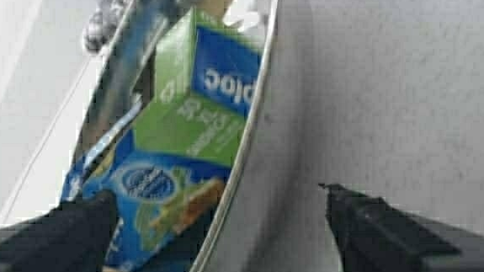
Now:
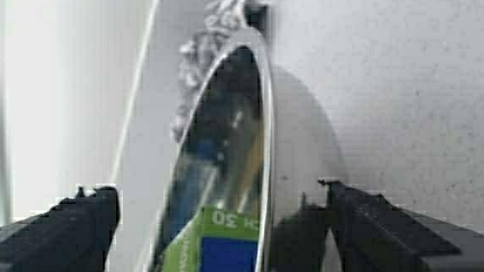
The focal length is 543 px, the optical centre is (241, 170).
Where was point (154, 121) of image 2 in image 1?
[59, 50]
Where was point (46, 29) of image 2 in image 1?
out of view
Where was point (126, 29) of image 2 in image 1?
out of view
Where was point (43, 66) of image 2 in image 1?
out of view
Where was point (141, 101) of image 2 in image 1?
[51, 26]
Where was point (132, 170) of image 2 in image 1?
[24, 102]
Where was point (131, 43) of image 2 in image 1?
out of view
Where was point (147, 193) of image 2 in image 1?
[34, 130]
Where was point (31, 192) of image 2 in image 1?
out of view
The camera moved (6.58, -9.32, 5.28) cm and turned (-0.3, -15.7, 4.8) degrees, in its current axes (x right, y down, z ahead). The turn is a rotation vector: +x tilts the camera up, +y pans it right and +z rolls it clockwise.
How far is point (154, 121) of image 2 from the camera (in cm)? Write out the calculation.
In image 1: (59, 50)
Lens distortion: small
Without the rotation = (59, 50) rotated by (0.3, 15.7, -4.8) degrees = (205, 62)
Parallax in y = 62 - 121 = -59 px
Pixels from centre = 62 - 170 = -108 px
Depth = (focal length × move down - pixels from centre × move ahead) / parallax = (543 × (-9.32) - (-108) × 5.28) / (-59) = (-5060.76 - (-570.24)) / (-59) = -4490.52 / (-59) = 76.1 cm
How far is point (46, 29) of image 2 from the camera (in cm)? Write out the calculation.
In image 1: out of view, so can't triangulate
Estimated depth ≈ 63.7 cm
